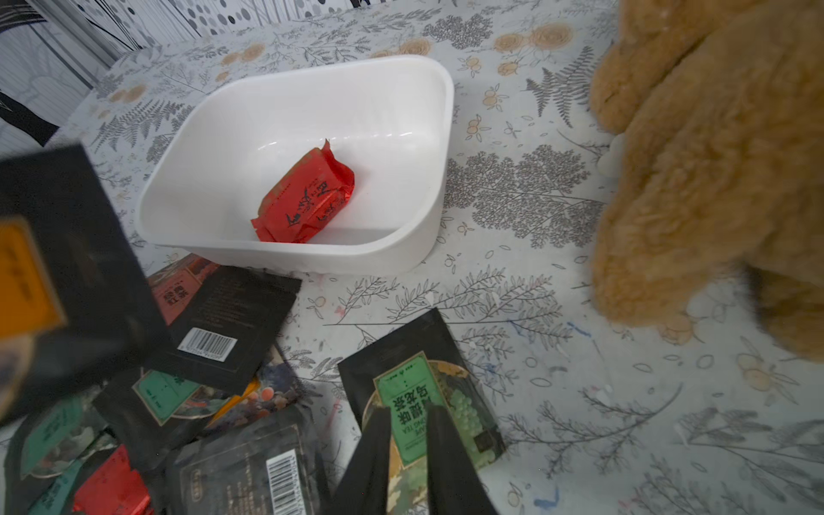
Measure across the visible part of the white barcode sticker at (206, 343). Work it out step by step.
True size ≈ 3.5 cm
Edges: (184, 337), (230, 351)
Apparent size = √((230 - 184)² + (351 - 337)²) = 48 px
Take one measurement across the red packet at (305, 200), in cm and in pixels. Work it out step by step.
True size ≈ 6.0 cm
Edges: (281, 178), (328, 222)
Apparent size = √((328 - 281)² + (222 - 178)²) = 64 px
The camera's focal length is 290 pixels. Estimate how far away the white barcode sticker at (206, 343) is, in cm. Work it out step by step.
Distance from the camera = focal length × true size / apparent size = 290 × 3.5 / 48 = 21.1 cm
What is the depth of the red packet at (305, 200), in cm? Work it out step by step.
Distance from the camera = focal length × true size / apparent size = 290 × 6.0 / 64 = 27.2 cm
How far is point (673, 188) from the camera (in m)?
0.110
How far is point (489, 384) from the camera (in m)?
0.178
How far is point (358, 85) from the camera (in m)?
0.272
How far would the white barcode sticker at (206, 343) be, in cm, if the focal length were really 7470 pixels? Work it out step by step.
Distance from the camera = focal length × true size / apparent size = 7470 × 3.5 / 48 = 544.7 cm
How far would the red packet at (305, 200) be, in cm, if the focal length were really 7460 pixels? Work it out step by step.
Distance from the camera = focal length × true size / apparent size = 7460 × 6.0 / 64 = 699.4 cm
